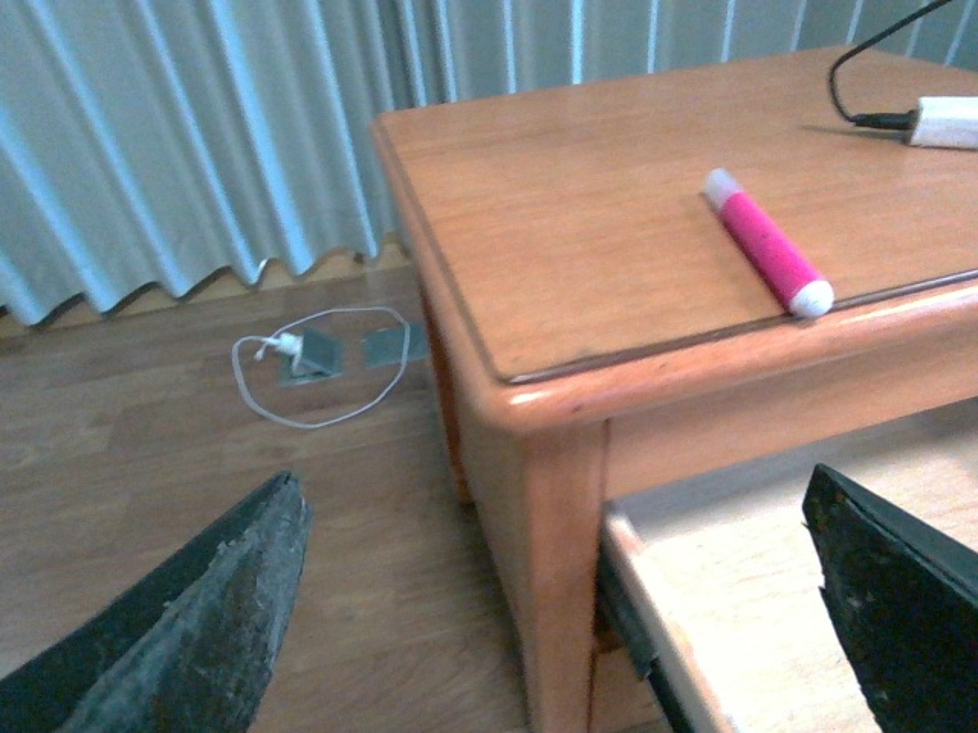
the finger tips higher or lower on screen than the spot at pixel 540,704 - higher
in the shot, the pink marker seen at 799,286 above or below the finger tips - above
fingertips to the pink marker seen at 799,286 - 19 centimeters
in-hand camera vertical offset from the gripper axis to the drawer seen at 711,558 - 23 centimeters down
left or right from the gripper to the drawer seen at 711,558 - right
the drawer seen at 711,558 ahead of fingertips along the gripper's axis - 20 centimeters
